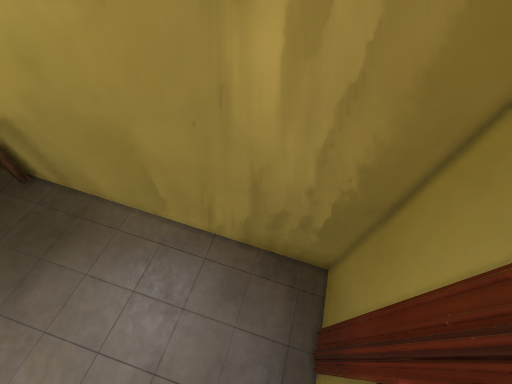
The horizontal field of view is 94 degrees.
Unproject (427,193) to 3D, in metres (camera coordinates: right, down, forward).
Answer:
(0.534, 0.005, 0.740)

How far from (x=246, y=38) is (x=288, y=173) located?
0.480 m

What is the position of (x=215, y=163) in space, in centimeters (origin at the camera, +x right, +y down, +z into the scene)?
(-17.1, -12.0, 100.5)

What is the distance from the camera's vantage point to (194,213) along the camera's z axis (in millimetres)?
1436

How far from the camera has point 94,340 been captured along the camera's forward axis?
1194 millimetres

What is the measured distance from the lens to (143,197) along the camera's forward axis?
4.810 feet

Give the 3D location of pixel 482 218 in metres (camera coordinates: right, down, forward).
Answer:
(0.497, 0.058, 0.522)

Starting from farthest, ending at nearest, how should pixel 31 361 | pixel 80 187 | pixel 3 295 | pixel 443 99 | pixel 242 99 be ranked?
pixel 80 187, pixel 3 295, pixel 31 361, pixel 242 99, pixel 443 99

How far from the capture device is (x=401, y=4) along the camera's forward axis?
1.510 ft

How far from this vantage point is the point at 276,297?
54.75 inches

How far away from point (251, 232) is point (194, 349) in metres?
0.662

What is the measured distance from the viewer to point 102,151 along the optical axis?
1.187 m

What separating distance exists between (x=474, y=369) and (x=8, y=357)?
69.82 inches

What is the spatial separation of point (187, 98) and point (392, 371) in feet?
3.269

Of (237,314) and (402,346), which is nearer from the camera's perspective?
(402,346)

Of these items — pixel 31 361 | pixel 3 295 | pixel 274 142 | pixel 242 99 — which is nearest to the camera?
pixel 242 99

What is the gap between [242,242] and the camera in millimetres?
1568

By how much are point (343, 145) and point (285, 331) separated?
1063 millimetres

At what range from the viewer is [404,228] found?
80.9cm

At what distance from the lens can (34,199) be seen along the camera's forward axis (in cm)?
160.8

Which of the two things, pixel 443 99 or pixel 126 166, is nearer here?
pixel 443 99

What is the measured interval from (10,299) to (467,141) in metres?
2.089

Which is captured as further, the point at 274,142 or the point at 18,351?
the point at 18,351
